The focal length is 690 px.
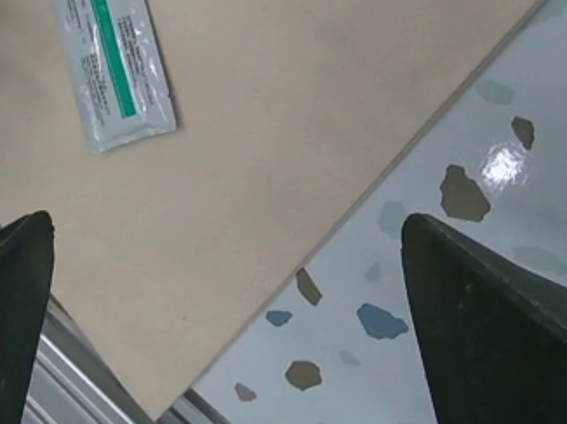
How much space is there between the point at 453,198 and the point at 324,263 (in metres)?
0.055

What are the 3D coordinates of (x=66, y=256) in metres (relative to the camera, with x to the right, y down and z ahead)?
(-0.102, 0.021, 0.320)

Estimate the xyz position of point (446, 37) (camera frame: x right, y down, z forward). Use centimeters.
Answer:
(5.1, -5.5, 21.4)

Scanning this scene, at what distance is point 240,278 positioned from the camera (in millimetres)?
275

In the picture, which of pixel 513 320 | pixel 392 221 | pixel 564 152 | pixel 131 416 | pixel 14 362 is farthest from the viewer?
pixel 131 416

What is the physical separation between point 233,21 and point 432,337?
0.506 ft

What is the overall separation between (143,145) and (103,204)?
37 millimetres

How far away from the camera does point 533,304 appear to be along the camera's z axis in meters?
0.097

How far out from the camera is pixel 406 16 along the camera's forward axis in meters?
0.218

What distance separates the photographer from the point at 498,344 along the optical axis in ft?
0.332

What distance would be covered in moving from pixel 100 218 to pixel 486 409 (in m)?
0.228

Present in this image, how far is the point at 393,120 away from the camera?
229mm

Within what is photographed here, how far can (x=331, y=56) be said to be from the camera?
23.3 cm

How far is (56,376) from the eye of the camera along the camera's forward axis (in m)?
0.346

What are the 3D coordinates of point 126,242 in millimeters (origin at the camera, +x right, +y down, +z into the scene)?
(-69, 13, 299)

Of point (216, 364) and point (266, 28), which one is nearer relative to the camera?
point (266, 28)

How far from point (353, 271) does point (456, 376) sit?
133mm

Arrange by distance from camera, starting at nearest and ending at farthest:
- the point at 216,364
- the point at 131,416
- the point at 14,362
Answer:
the point at 14,362, the point at 216,364, the point at 131,416

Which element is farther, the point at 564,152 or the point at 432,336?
the point at 564,152

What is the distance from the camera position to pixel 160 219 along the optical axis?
0.287 meters

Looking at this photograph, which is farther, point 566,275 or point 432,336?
point 566,275

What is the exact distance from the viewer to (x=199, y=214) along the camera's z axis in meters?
0.277

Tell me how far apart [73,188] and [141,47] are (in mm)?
78
